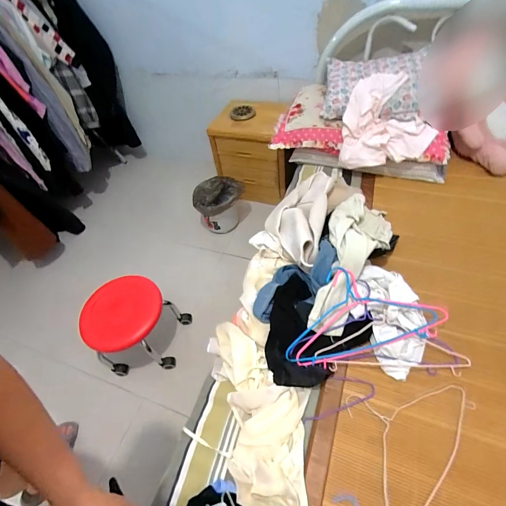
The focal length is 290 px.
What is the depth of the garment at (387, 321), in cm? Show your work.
Edges: (373, 265), (403, 380)
Real size ≈ 33.9 cm
Size in pixels = √((403 − 373)² + (380 − 265)²) = 119 px
Depth = focal length × real size / size in pixels = 290 × 33.9 / 119 = 82.6 cm
